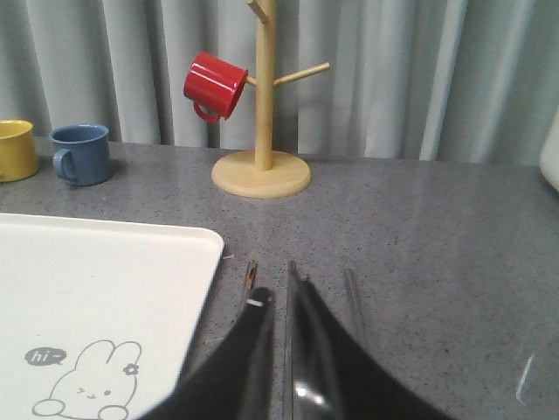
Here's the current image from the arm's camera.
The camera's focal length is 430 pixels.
* **the tray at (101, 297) forward separation from the jaw tips along the gripper's pointing direction:** 24.3 centimeters.
* **fingertip-to-tray lateral offset:** 16.6 centimeters left.
